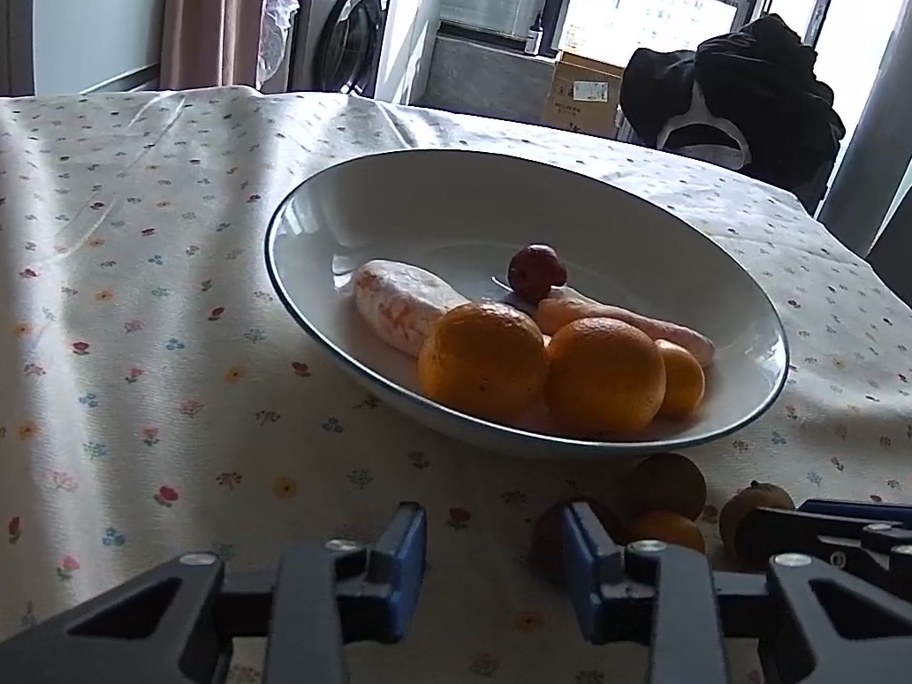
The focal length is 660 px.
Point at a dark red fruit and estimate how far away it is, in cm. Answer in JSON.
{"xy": [537, 267], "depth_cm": 27.3}
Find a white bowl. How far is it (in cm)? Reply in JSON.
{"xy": [444, 211], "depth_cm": 30.4}
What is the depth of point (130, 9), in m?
0.842
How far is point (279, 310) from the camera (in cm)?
24.0
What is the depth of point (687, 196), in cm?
46.2
